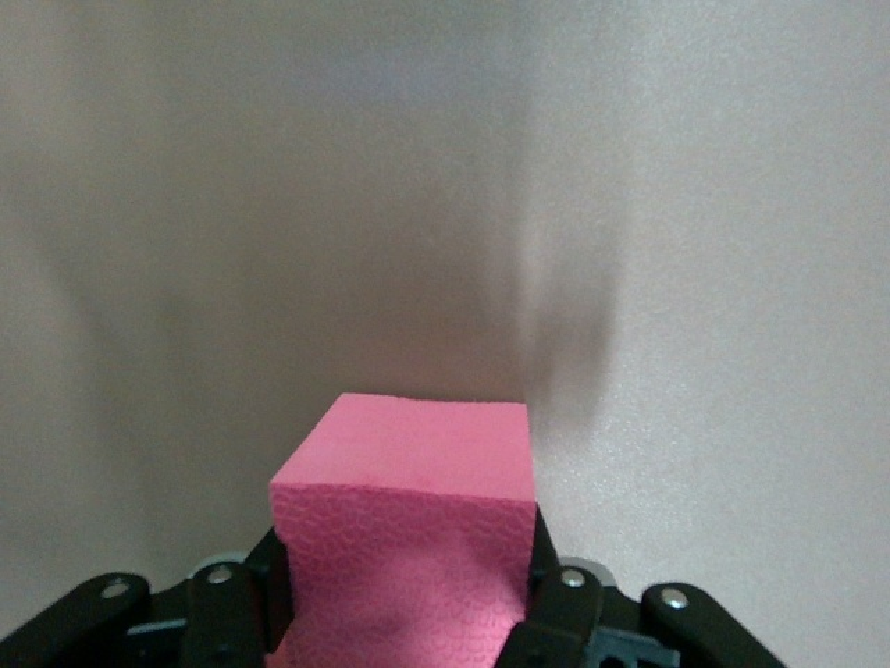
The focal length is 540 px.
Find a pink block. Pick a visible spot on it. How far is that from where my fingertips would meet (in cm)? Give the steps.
Where the fingertips would meet: at (415, 543), depth: about 16.4 cm
Pink block: at (403, 501), depth: about 11.8 cm
Ahead = object depth - fingertip depth = 11.8 - 16.4 = -4.6 cm
Right of the fingertips: about 0.0 cm
Down from the fingertips: about -2.7 cm
Total distance = sqrt(ahead^2 + right^2 + down^2) = sqrt((-4.6)^2 + 0.0^2 + (-2.7)^2) = 5.3 cm
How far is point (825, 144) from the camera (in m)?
0.146
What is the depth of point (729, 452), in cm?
16.8
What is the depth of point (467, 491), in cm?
11.8
